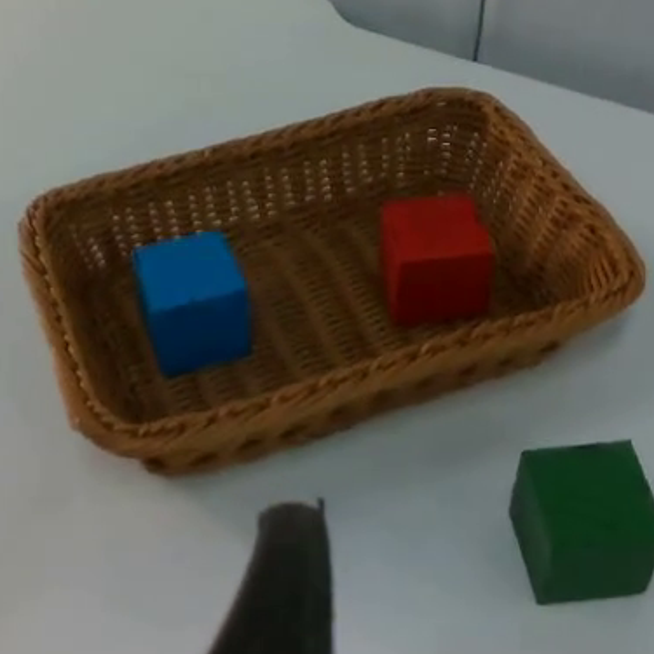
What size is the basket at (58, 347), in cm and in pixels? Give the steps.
Physical size ~ 28.7 cm
Opposite edges: (55, 355), (584, 189)
Size in the image = sqrt((584 - 55)**2 + (355 - 189)**2) = 554 px
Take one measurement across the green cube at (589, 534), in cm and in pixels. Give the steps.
Physical size ~ 6.6 cm
Opposite edges: (580, 446), (596, 598)
Size in the image = sqrt((596 - 580)**2 + (598 - 446)**2) = 153 px
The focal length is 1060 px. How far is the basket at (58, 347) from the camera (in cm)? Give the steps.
Distance = focal length * physical size / size in the image = 1060 * 28.7 / 554 = 54.9 cm
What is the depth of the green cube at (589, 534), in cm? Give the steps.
Distance = focal length * physical size / size in the image = 1060 * 6.6 / 153 = 45.7 cm
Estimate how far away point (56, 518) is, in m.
0.516
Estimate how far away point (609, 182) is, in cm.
66.2
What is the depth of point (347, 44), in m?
0.784
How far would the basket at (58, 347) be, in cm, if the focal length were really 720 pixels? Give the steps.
Distance = focal length * physical size / size in the image = 720 * 28.7 / 554 = 37.3 cm
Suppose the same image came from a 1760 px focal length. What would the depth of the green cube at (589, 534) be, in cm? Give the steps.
Distance = focal length * physical size / size in the image = 1760 * 6.6 / 153 = 75.9 cm
